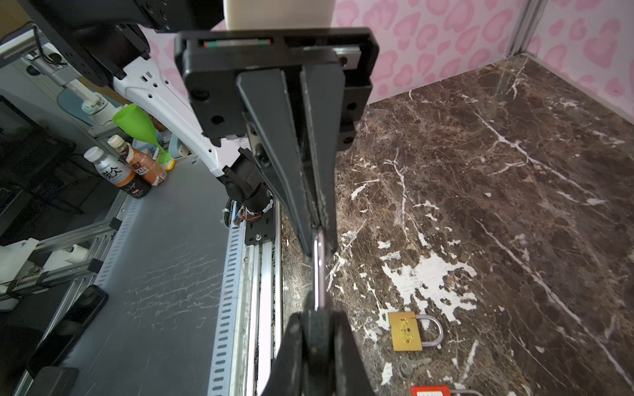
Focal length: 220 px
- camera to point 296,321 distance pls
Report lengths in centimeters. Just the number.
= 8.6
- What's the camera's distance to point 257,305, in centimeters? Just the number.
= 42.1
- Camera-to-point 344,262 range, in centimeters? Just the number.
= 42.0
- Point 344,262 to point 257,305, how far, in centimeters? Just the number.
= 18.1
